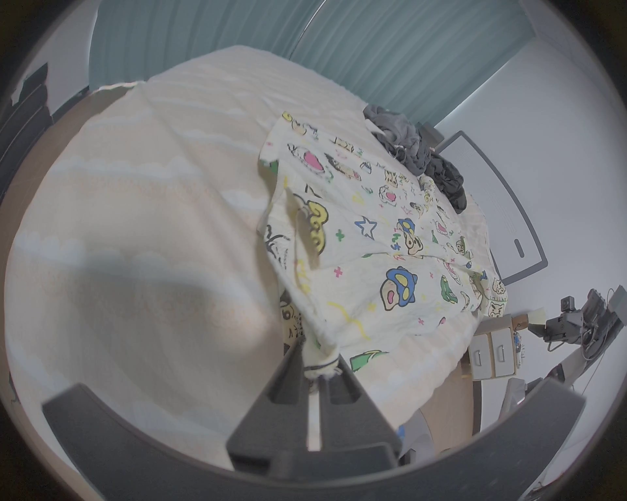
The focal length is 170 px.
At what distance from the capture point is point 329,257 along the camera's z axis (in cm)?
10.0

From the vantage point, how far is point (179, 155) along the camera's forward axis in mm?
105

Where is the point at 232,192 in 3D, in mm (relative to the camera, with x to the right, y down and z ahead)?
(-62, -44, 118)

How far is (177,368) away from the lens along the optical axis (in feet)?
0.189

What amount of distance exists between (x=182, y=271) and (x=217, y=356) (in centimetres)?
5.0

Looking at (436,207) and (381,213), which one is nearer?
(381,213)

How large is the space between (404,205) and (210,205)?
29.0cm

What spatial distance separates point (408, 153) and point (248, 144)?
1.620 ft

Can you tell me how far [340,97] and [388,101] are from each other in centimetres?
117.6

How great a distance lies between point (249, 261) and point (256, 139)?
14.7cm

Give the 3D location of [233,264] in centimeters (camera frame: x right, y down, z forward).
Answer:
(-4.8, 0.8, 9.6)

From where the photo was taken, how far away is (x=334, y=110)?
37.8 centimetres

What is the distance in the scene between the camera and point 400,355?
12.4 cm

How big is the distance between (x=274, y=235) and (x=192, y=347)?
73mm

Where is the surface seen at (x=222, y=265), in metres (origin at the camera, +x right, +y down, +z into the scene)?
(-0.053, 0.009, 0.092)

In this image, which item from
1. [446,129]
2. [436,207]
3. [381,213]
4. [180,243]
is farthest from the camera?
[446,129]

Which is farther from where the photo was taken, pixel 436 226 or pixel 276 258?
pixel 436 226

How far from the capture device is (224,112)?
0.162m

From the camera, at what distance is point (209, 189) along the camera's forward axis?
0.107 metres

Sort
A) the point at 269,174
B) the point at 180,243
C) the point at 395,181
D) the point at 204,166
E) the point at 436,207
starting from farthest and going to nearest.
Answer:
the point at 436,207 → the point at 395,181 → the point at 269,174 → the point at 204,166 → the point at 180,243

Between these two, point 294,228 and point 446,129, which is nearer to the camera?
point 294,228

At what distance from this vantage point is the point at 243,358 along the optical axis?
76 millimetres

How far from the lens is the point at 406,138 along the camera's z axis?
42.1 centimetres
